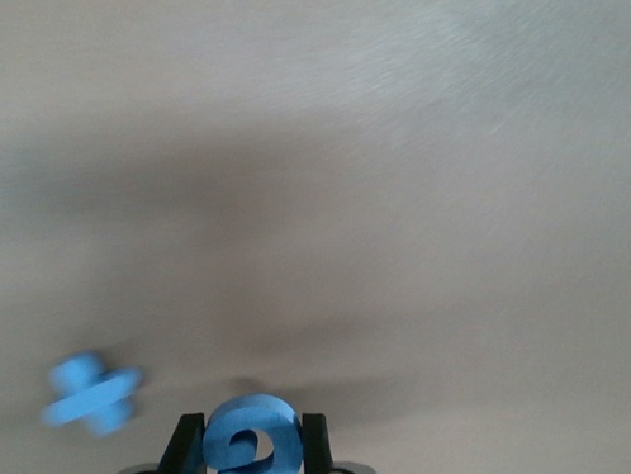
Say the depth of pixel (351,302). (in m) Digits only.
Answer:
0.170
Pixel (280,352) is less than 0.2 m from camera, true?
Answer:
yes
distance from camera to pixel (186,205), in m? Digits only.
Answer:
0.159
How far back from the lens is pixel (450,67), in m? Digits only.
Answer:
0.156
